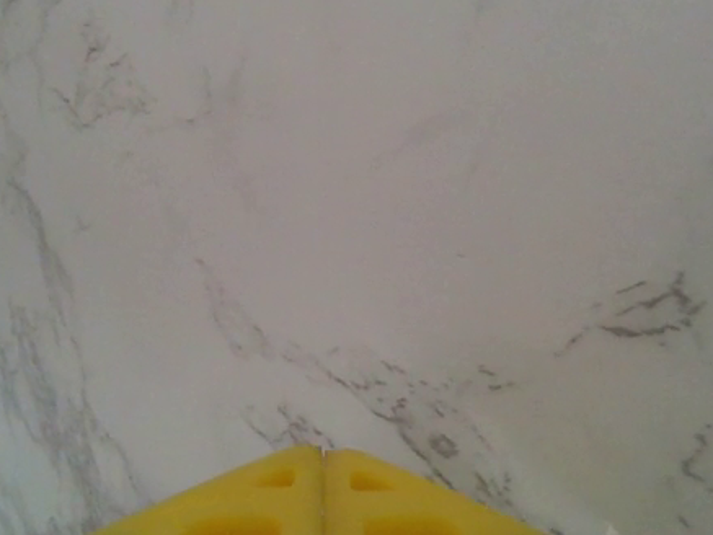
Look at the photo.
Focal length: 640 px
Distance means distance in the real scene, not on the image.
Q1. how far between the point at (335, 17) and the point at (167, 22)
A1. 72 mm

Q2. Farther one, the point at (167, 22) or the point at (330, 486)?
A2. The point at (167, 22)

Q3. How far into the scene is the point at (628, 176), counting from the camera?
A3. 90 mm

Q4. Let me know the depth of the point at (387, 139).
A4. 121 mm

